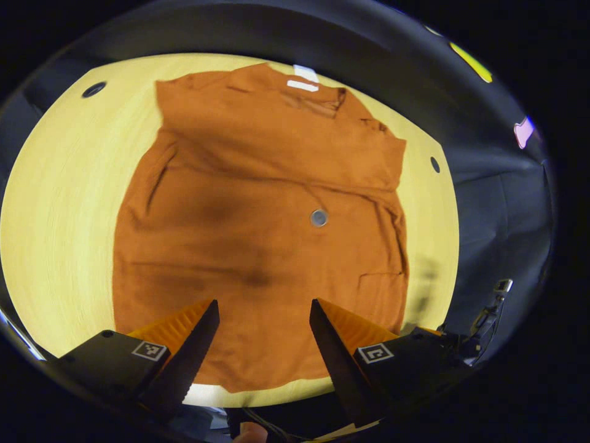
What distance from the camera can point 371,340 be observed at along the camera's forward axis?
0.269ft

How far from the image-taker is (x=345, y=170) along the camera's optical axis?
29.1 centimetres

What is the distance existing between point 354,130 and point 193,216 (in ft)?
1.067

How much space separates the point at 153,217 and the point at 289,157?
0.195m

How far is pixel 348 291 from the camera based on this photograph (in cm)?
26.1

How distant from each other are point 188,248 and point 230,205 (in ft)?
0.247

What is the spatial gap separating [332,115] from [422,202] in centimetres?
29.2

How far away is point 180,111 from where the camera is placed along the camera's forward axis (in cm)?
20.8

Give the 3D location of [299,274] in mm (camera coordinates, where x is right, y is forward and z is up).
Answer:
(7, 235, -74)

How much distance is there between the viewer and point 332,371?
0.252 feet

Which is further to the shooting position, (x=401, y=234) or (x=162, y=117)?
(x=401, y=234)

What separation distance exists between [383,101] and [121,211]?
60.6 centimetres

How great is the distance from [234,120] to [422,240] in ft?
1.428

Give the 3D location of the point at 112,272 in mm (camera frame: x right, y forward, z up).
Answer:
(-220, 153, -70)

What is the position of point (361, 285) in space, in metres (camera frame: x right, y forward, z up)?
(0.103, 0.273, -0.109)

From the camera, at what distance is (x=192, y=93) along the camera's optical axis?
0.705ft

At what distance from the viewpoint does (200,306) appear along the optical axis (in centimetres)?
11.3

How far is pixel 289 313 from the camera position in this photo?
0.221 meters

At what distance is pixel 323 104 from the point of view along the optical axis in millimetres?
309

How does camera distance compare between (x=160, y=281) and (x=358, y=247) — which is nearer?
(x=160, y=281)
